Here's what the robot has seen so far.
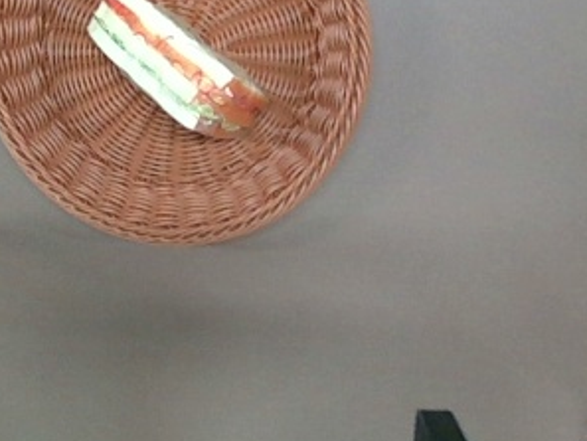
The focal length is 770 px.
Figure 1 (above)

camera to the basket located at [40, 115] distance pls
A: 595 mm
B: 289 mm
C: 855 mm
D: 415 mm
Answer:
A
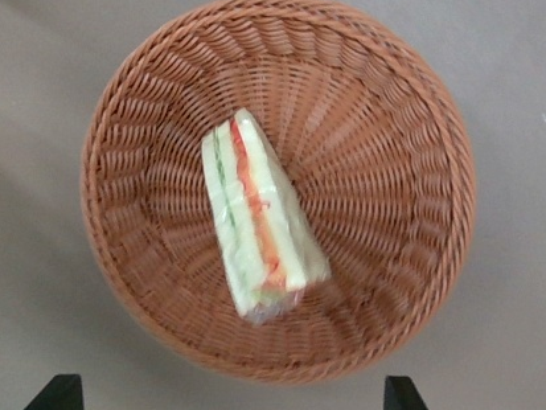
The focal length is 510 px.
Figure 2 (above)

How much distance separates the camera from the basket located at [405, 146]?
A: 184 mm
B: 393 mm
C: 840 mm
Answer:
B
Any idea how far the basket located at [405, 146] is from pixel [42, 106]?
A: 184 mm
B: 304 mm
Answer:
B
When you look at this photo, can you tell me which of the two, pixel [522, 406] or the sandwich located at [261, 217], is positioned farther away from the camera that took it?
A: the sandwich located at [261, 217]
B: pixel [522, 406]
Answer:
B
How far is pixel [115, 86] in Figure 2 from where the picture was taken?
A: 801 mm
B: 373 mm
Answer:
B
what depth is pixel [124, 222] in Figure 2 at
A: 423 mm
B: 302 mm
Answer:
A
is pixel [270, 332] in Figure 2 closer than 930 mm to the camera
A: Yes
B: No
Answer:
A
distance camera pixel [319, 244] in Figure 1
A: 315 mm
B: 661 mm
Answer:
B
